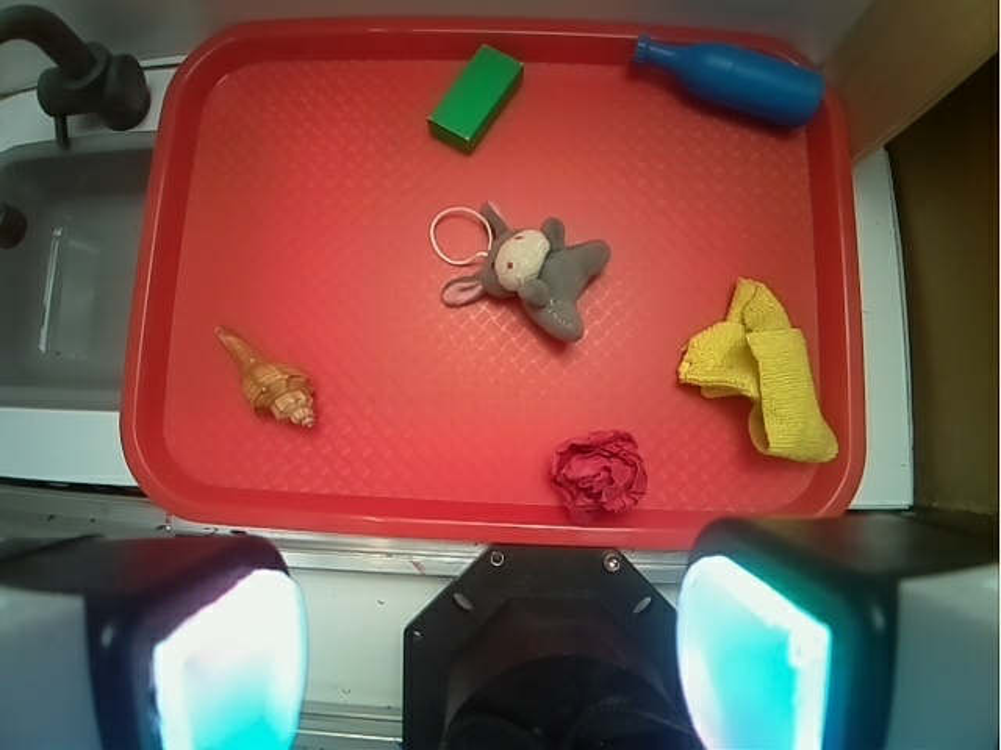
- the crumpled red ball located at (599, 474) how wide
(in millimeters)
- 45 mm.
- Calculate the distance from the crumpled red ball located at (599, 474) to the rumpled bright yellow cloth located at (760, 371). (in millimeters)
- 95 mm.
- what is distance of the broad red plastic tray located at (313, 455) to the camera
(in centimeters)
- 28.6 cm.
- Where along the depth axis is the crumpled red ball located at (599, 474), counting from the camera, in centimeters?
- 25.3 cm.
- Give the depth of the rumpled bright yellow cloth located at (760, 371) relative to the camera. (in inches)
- 9.9 in.
